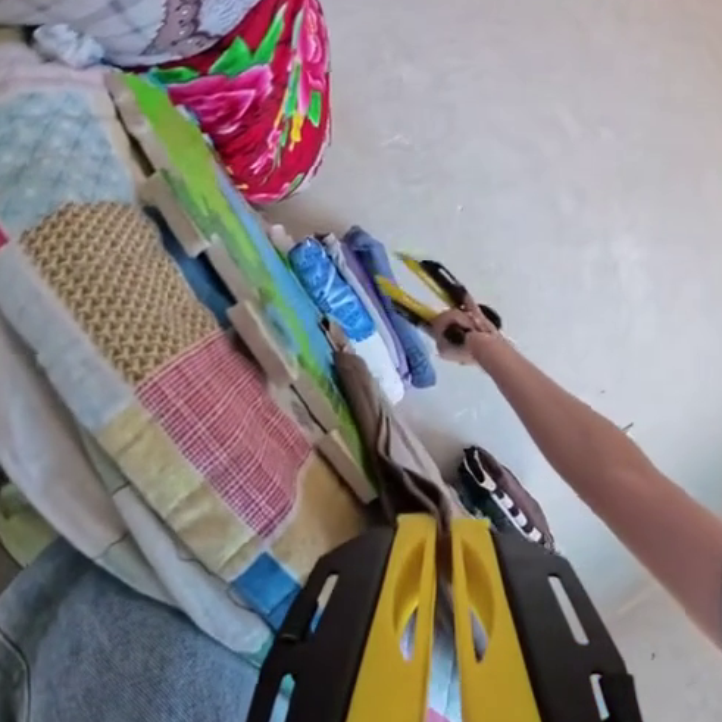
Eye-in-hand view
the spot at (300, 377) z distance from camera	0.310 m
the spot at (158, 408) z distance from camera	0.188 m
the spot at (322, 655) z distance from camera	0.066 m
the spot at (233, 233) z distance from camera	0.343 m
